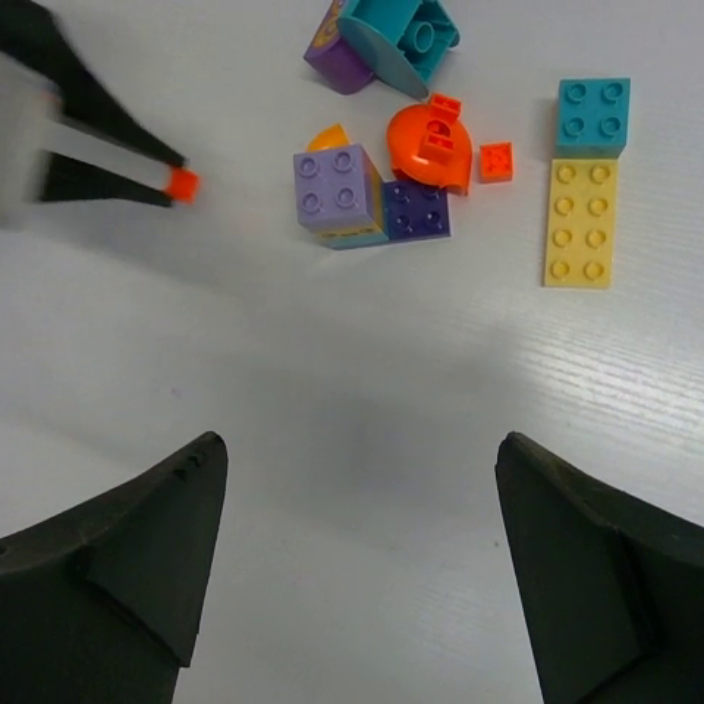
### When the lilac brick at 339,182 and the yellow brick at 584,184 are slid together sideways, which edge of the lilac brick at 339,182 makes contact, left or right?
right

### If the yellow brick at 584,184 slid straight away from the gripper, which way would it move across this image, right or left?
right

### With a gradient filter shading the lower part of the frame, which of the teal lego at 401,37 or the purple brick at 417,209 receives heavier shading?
the purple brick

